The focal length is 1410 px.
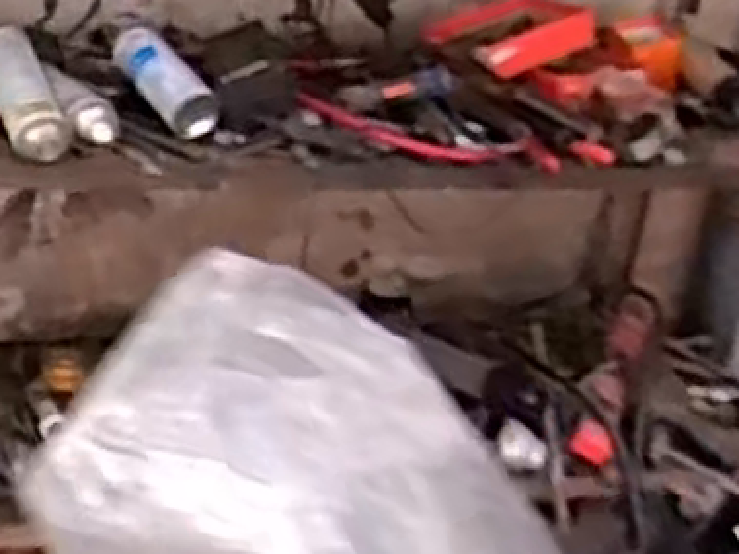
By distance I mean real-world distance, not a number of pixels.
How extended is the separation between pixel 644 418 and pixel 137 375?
140.5cm

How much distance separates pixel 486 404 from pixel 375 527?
4.363ft

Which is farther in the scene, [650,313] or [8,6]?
[650,313]

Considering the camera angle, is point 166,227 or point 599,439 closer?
point 599,439

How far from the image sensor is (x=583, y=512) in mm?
1996

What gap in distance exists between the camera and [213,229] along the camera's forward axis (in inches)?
83.73

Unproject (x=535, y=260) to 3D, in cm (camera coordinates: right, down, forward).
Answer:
(24.1, -2.4, 206.7)

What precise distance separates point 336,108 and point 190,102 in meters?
0.17

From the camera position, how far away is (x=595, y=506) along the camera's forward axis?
1977mm

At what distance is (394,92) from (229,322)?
3.371ft

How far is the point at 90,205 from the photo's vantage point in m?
2.06

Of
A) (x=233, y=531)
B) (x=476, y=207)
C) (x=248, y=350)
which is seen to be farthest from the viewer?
(x=476, y=207)

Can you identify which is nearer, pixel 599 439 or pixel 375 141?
pixel 375 141

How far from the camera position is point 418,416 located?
61.1cm

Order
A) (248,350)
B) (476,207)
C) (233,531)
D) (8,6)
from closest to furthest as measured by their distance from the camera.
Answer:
(233,531) → (248,350) → (8,6) → (476,207)

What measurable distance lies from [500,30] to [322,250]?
0.51 m

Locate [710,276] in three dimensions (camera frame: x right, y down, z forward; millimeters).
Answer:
(601, -2, 2528)

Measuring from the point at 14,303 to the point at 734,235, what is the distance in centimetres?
124.4

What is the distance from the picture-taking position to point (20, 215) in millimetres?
1991

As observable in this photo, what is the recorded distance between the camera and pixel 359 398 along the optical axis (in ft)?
2.03

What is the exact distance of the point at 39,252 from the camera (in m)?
2.04

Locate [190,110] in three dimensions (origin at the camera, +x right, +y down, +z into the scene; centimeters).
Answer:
(-20.2, -18.8, 157.2)

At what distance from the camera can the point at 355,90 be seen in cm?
164.8
